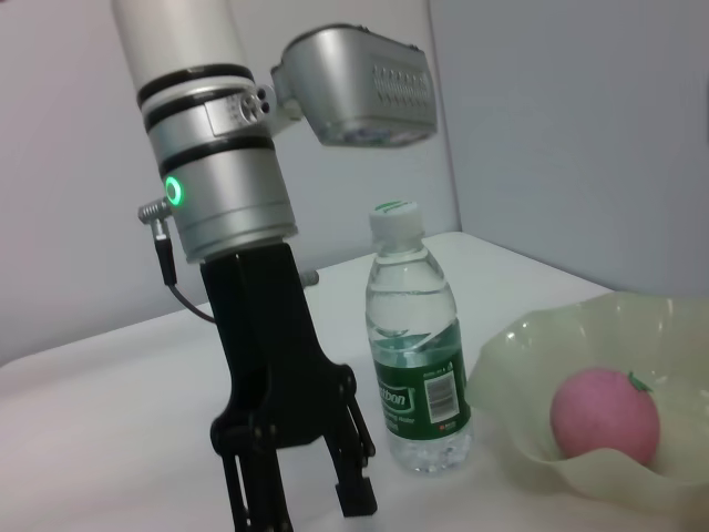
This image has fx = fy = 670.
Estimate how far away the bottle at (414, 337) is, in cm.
44.0
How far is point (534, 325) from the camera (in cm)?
50.2
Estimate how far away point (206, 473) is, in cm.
48.9
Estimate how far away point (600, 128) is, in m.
0.617
